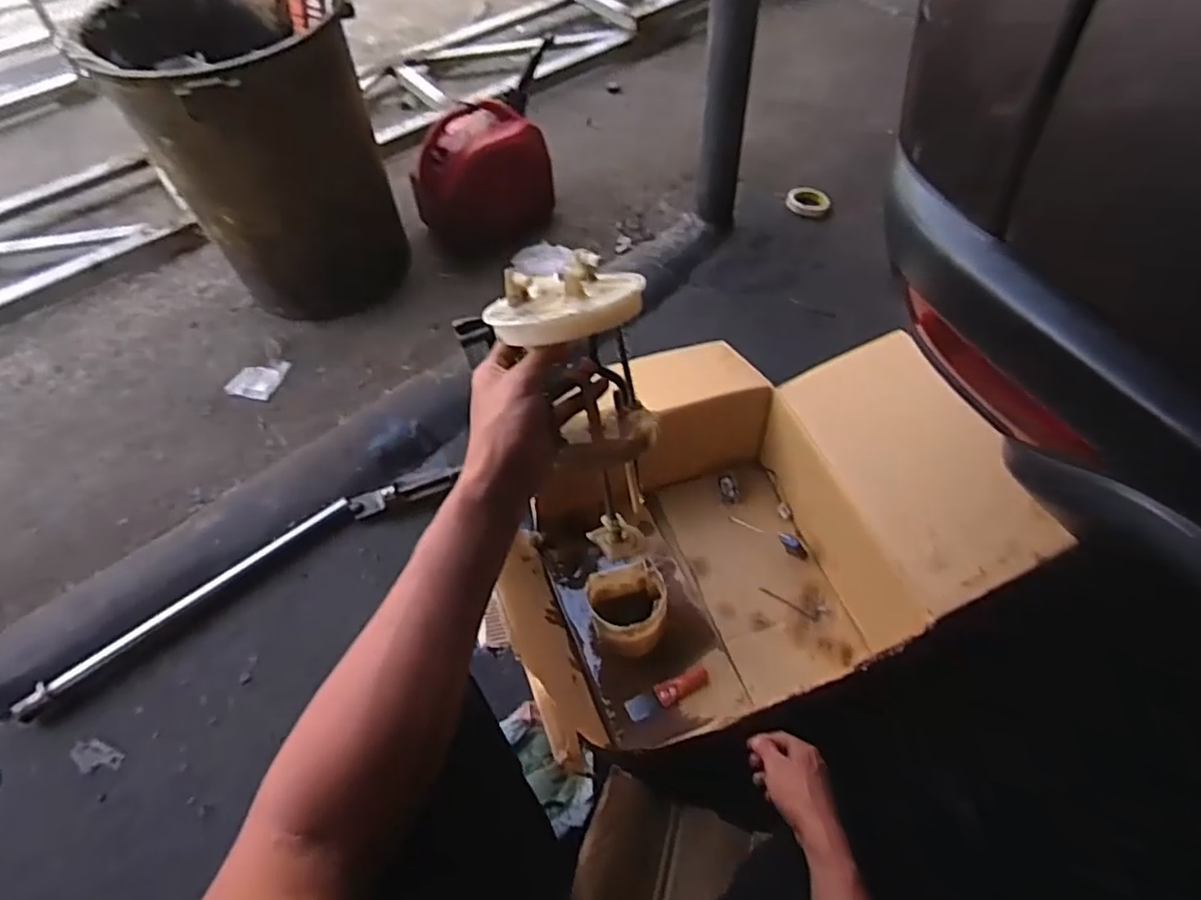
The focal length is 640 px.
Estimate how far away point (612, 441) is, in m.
0.489
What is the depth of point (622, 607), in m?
0.882
